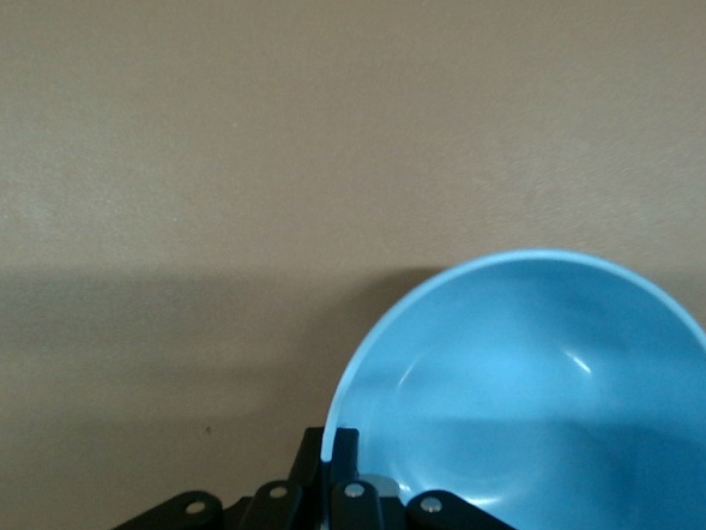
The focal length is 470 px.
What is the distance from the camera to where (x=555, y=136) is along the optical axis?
19.1cm

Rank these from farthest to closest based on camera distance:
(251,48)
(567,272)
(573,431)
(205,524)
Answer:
1. (251,48)
2. (573,431)
3. (567,272)
4. (205,524)

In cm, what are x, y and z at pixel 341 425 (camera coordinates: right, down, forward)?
(-0.4, 5.5, 15.7)

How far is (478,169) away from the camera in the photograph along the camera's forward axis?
19.1 cm

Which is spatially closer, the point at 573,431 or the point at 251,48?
the point at 573,431

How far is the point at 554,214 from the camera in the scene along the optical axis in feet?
0.630

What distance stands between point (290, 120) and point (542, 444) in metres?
0.161

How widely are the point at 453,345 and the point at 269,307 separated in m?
0.076

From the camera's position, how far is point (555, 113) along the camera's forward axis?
0.627 ft

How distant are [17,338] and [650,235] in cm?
26.7

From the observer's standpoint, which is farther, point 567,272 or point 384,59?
point 384,59

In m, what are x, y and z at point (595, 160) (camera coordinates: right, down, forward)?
(0.101, -0.044, 0.192)

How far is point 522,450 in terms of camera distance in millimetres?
174

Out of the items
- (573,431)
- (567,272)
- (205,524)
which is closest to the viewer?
(205,524)

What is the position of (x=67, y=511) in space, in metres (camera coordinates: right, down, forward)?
(-0.120, 0.104, 0.193)

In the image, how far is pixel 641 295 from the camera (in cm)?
13.8

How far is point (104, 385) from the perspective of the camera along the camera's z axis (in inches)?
7.55

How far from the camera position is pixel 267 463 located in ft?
0.635

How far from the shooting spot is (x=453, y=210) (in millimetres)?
192

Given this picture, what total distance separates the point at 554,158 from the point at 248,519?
0.564 feet

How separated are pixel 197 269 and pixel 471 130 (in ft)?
0.414

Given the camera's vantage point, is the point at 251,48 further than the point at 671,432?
Yes

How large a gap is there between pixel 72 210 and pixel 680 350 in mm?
227
